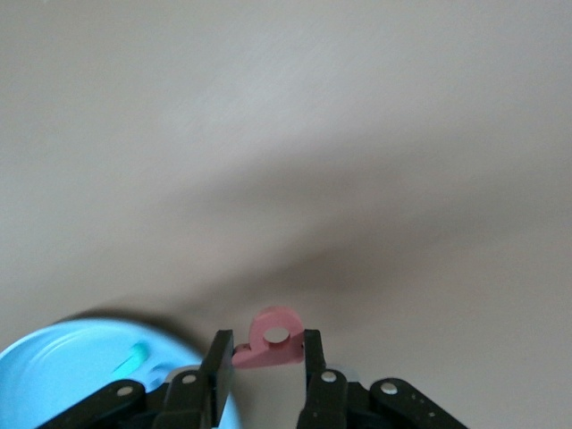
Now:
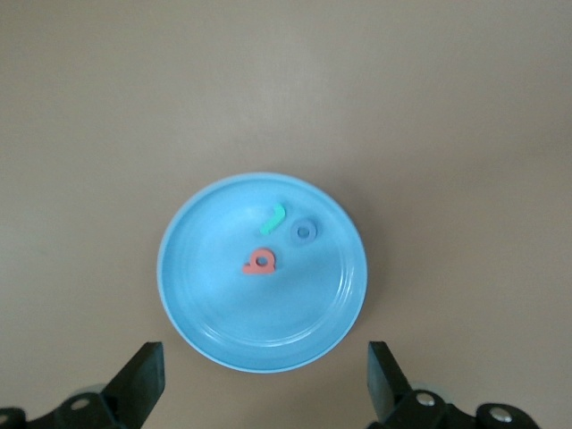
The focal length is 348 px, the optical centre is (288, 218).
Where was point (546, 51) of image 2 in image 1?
[491, 188]
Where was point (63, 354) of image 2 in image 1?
out of view
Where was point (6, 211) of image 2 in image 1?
out of view
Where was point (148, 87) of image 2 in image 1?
out of view
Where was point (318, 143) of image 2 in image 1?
[187, 276]
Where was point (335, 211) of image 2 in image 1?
hidden
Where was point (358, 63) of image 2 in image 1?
[242, 182]
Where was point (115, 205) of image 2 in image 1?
out of view
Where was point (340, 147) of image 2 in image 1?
[216, 283]
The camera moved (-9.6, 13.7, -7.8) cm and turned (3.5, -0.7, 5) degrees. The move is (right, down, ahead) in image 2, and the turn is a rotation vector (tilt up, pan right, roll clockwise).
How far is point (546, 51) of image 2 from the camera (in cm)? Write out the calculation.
In image 1: (491, 188)
Lens distortion: small
Corrected for the turn = (491, 188) rotated by (-3.5, 0.7, -5) degrees = (493, 191)
Disparity in y = 191 - 51 = 140 px
Pixels from centre = 191 - 218 = -27 px
Depth = (focal length * move down - pixels from centre * move ahead) / disparity = (348 * 13.7 - (-27) * (-7.8)) / 140 = (4767.6 - 210.6) / 140 = 4557 / 140 = 32.5 cm
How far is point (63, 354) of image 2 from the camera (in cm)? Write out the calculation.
In image 1: out of view, so can't triangulate
Estimated depth: about 36.3 cm
